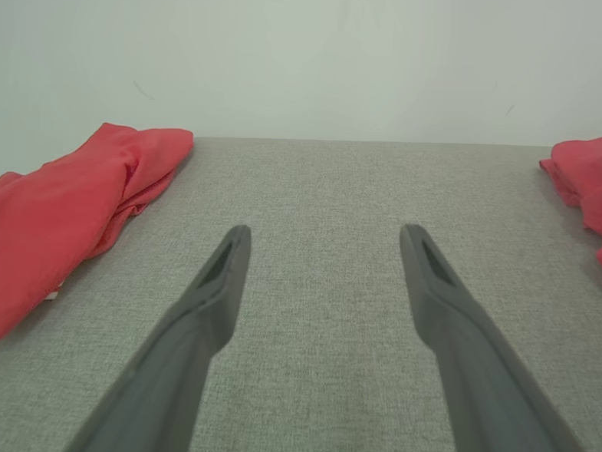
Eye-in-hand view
Prompt: If I'm looking through this camera, how far away is point (439,281)? [millimetres]
Response: Somewhere near 86 mm.

Prompt: I'd like to know the distance between point (322,63) and point (580,421). [millimetres]
Response: About 535 mm.

Prompt: If I'm looking through this camera, how far away is point (54,438)? [millimetres]
Response: About 175 mm.

Prompt: What distance is point (580,421) from the camera at? [millimetres]
Response: Depth: 164 mm.

Prompt: Relative to point (258,379), how far back does point (322,63) sit? [millimetres]
Response: 371 mm more distance.

Prompt: How far does the camera sit from point (56,319)? [millimetres]
Response: Looks like 228 mm.

